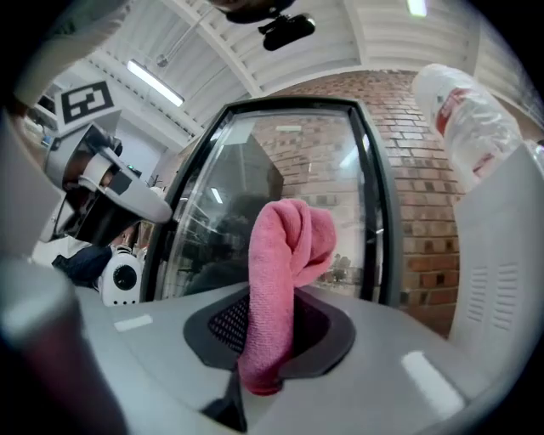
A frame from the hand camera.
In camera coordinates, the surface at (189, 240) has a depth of 20cm.
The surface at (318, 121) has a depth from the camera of 24cm.
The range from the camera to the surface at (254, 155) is 24cm.
